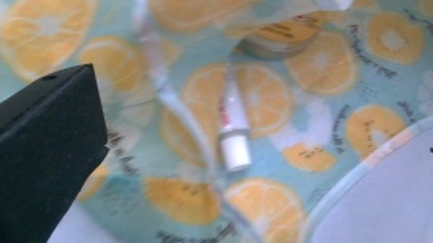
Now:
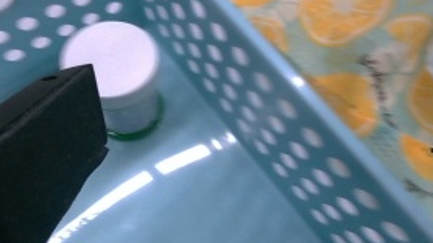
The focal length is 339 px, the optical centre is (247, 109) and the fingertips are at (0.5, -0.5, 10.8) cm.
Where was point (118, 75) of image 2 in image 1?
out of view
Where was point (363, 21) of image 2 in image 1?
[66, 46]
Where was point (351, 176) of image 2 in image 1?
out of view
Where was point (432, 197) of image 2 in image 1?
out of view
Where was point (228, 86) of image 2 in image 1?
out of view
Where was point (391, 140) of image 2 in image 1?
[131, 192]
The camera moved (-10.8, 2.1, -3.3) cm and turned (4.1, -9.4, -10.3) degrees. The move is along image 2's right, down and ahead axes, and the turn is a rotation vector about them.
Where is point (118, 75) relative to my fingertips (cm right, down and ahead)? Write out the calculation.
Match in image 1: out of view, so can't triangulate
Depth ≈ 14.7 cm
Right of the camera = (x - centre x) × depth / focal length = (118 - 247) × 14.7 / 339 = -5.6 cm
Down from the camera = (y - centre y) × depth / focal length = (75 - 109) × 14.7 / 339 = -1.5 cm
Offset = (right, down, depth) - fingertips = (-5.6, -1.5, 14.7) - (0.5, -0.5, 10.8) = (-6.1, -1.0, 3.9) cm
Would closing now pinch that exact spot? no
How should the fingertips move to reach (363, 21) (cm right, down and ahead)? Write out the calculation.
Match in image 1: (66, 46)
Lens distortion: small
With the camera's turn undone = (66, 46) rotated by (-4.1, 9.4, 10.3) degrees = (144, 50)
Shift in x = 144 - 363 = -219 px
Pixels from centre = 144 - 247 = -103 px
Depth = (focal length × move right - pixels from centre × move ahead) / shift = (339 × (-10.8) - (-103) × (-3.3)) / (-219) = (-3661.2 - 339.9) / (-219) = -4001.1 / (-219) = 18.3 cm
Right of the camera = (x - centre x) × depth / focal length = (363 - 247) × 18.3 / 339 = 6.3 cm
Down from the camera = (y - centre y) × depth / focal length = (21 - 109) × 18.3 / 339 = -4.8 cm
Offset = (right, down, depth) - fingertips = (6.3, -4.8, 18.3) - (0.5, -0.5, 10.8) = (5.8, -4.3, 7.5) cm
Would closing now pinch that exact spot? no
